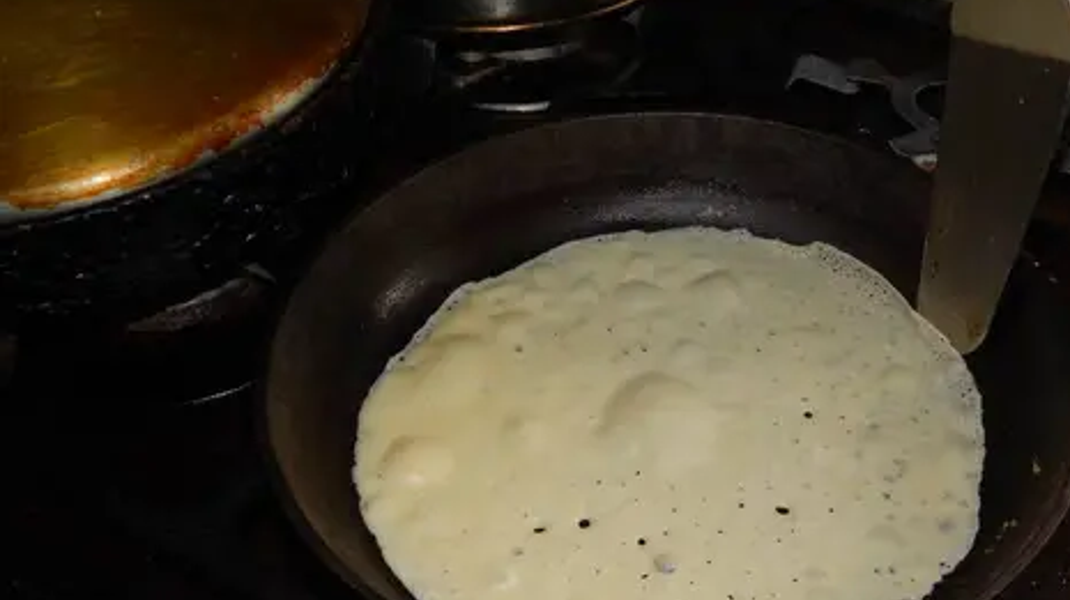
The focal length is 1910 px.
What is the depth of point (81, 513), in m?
0.596
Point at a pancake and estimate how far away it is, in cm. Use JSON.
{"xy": [673, 458], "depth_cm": 60.7}
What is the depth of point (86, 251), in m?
0.551
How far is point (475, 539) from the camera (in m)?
0.588
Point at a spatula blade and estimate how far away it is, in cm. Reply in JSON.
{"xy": [999, 116], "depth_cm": 57.9}
